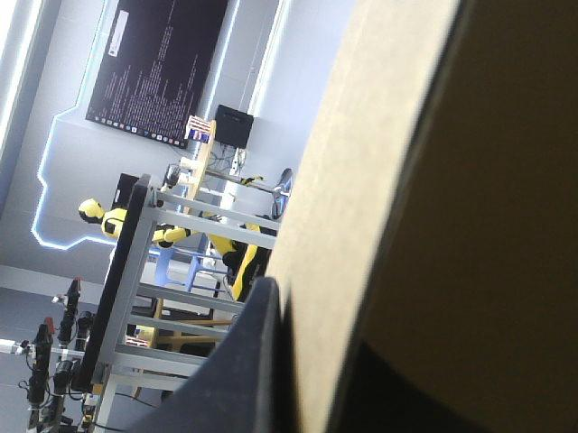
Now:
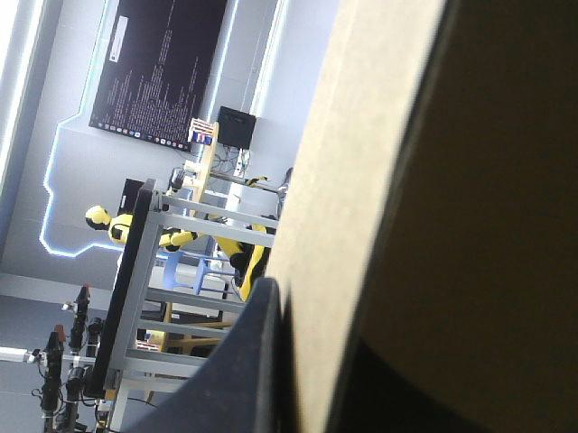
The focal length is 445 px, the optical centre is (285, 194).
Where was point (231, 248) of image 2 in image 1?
[224, 246]
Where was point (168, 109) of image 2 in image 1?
[165, 105]
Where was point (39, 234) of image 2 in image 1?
[31, 225]
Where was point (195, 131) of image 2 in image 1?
[192, 128]
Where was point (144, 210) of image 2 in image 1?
[138, 205]
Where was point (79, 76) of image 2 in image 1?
[78, 68]
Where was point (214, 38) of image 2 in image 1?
[214, 36]
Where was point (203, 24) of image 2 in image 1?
[204, 22]
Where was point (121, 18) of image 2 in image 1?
[121, 13]
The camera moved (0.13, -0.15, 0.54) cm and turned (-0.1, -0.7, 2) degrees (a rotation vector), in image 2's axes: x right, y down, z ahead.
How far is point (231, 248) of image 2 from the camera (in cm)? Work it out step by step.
In image 1: (224, 246)
Lens distortion: small
With the camera's turn undone = (224, 246) rotated by (0.1, 0.7, -2) degrees = (231, 247)
Disparity in y = 247 − 248 = -1 px, too small to triangulate
Estimated depth ≈ 423.0 cm
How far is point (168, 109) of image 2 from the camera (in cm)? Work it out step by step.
In image 1: (165, 105)
Lens distortion: small
With the camera's turn undone = (165, 105) rotated by (0.1, 0.7, -2) degrees = (168, 109)
Disparity in x = 168 − 168 = 0 px, too small to triangulate
Estimated depth ≈ 586.8 cm
